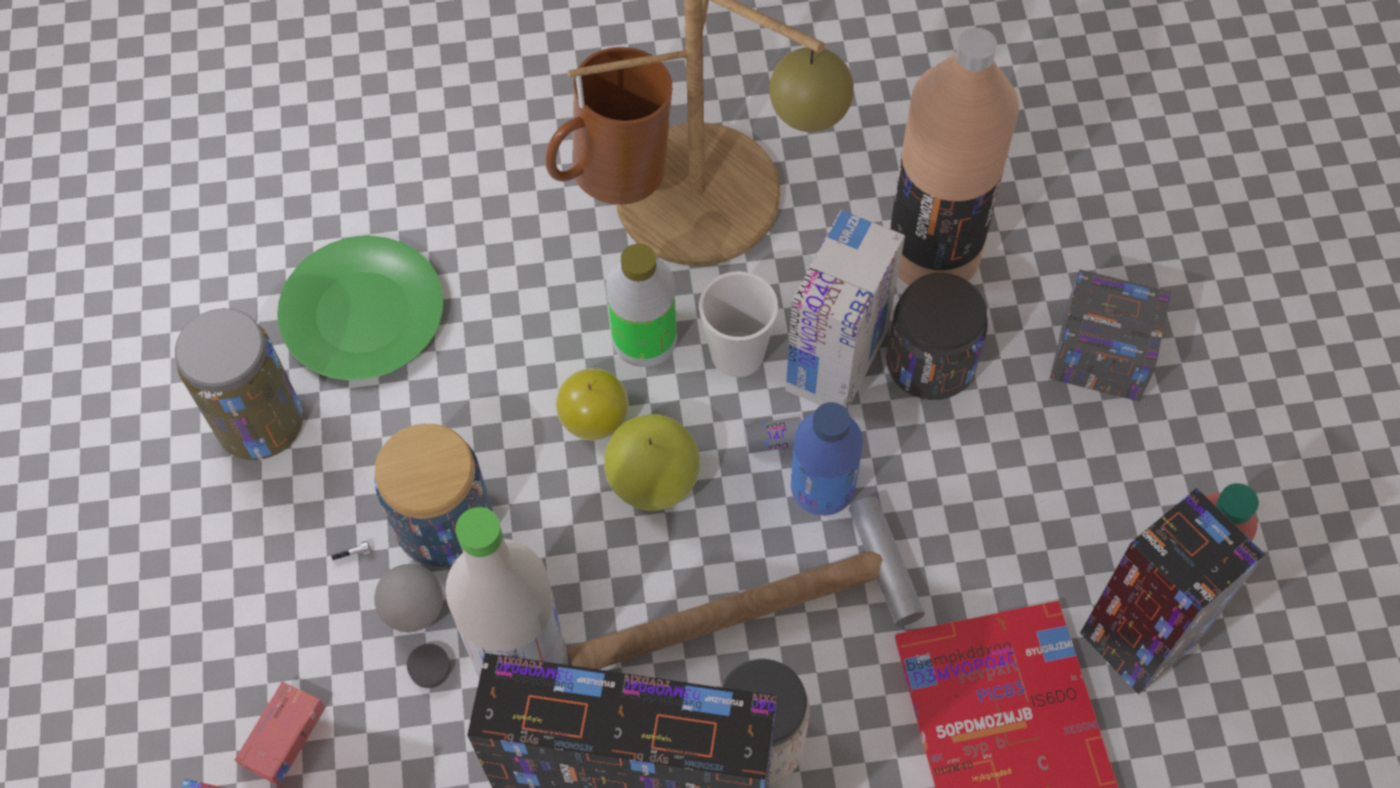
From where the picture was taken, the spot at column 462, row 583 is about 4.1 ft away.
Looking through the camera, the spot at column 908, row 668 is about 4.7 ft away.
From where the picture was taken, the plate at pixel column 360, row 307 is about 5.3 ft away.
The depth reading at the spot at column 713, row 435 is 5.1 ft.
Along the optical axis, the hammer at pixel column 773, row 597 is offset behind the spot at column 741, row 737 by 1.1 ft.
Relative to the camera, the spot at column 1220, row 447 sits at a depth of 5.1 ft.
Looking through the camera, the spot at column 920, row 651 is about 4.8 ft away.
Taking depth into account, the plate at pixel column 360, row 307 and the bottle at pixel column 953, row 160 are 1.8 ft apart.
